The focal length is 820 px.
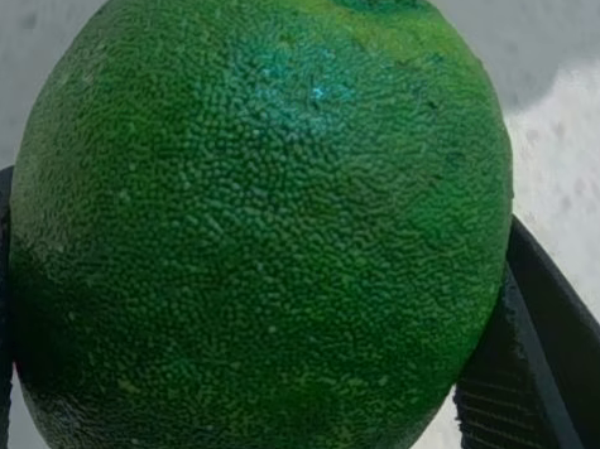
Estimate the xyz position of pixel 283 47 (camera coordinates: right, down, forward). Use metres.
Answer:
(-0.002, -0.018, 0.083)

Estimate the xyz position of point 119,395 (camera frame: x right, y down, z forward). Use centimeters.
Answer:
(-2.0, 1.9, 8.9)

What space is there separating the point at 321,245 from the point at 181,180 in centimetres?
1.5

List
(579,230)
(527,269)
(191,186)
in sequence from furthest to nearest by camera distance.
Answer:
(579,230) > (527,269) > (191,186)

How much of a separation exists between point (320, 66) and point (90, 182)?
2.6 cm

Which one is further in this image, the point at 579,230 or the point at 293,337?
the point at 579,230

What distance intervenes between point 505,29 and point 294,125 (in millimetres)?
102

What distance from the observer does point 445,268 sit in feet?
0.291

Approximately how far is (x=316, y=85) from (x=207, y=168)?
0.013 meters

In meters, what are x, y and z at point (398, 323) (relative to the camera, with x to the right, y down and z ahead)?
(0.010, 0.010, 0.087)

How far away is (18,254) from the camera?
0.315ft

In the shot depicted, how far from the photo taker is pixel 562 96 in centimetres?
18.8

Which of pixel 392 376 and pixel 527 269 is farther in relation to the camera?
pixel 527 269

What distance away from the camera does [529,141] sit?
0.631ft

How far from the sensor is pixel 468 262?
3.60 inches

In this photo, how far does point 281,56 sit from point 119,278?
0.028 meters

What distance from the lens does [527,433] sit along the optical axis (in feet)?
0.305

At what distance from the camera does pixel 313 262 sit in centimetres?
8.2

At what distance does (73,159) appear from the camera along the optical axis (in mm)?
87

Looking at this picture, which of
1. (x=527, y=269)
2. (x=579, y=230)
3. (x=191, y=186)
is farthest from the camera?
(x=579, y=230)

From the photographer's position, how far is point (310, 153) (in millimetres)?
81
